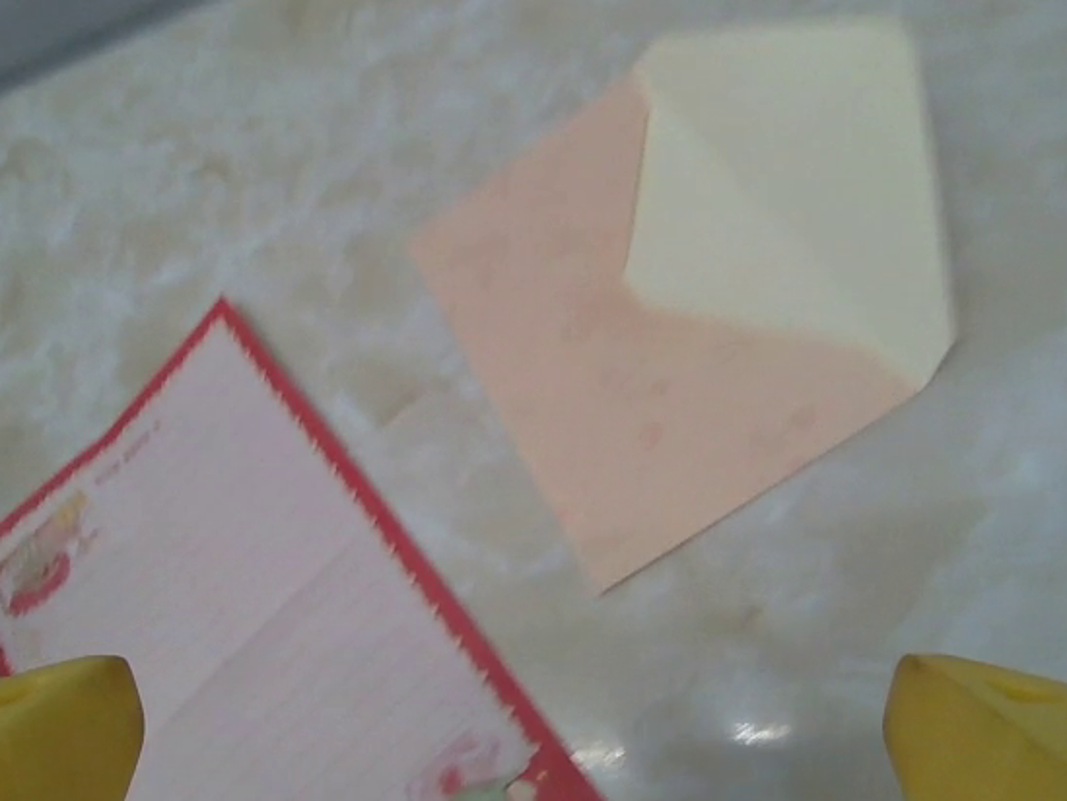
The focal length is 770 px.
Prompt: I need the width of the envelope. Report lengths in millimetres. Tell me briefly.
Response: 155 mm wide.

